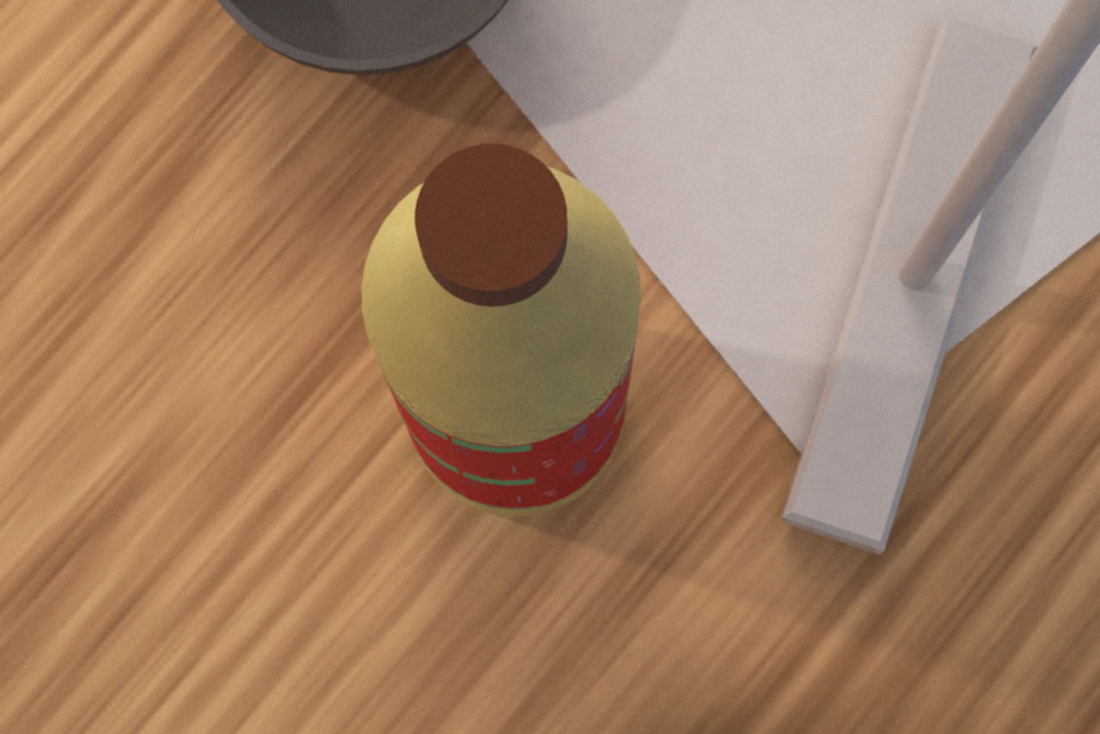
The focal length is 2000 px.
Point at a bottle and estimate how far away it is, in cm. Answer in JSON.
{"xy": [505, 327], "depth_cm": 41.5}
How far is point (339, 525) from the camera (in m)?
0.581
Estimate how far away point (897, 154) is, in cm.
59.8
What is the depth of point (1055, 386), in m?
0.588
